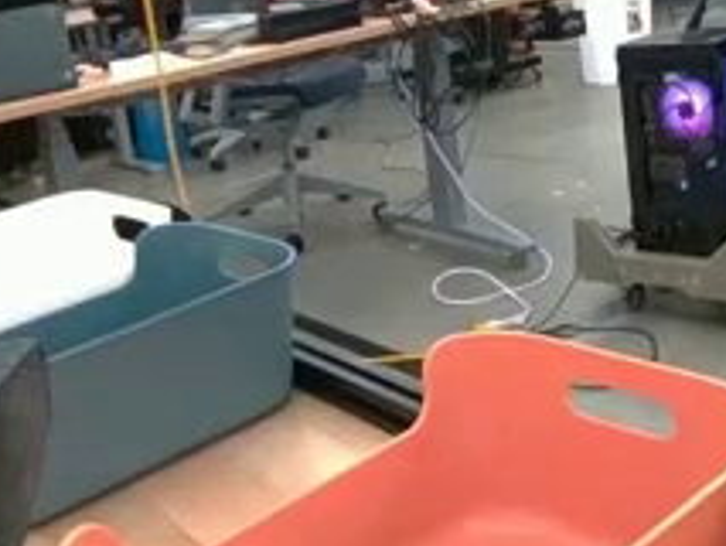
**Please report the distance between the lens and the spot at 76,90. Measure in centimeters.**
222.3 centimeters

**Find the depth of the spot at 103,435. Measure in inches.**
20.2 inches

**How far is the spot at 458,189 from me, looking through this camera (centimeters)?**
317.1 centimeters

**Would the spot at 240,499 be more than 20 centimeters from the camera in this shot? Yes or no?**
yes

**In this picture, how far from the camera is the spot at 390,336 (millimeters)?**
2606 millimeters

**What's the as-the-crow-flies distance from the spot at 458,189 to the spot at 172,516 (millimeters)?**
2719 millimeters

